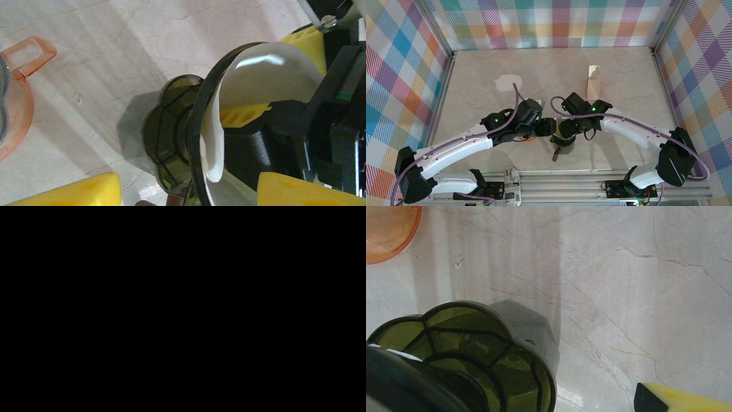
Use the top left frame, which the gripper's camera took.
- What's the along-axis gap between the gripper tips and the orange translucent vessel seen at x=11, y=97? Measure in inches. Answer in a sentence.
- In the gripper's forward direction, the gap from the tips to the orange translucent vessel seen at x=11, y=97 measures 4.7 in.
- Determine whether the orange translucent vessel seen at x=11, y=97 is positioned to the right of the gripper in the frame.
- No
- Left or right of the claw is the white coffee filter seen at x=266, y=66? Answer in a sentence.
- With respect to the fingers, the white coffee filter seen at x=266, y=66 is located on the right.
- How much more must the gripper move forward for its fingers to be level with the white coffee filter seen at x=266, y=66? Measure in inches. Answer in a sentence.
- The approach-axis offset between the TCP and the white coffee filter seen at x=266, y=66 is 2.6 in.
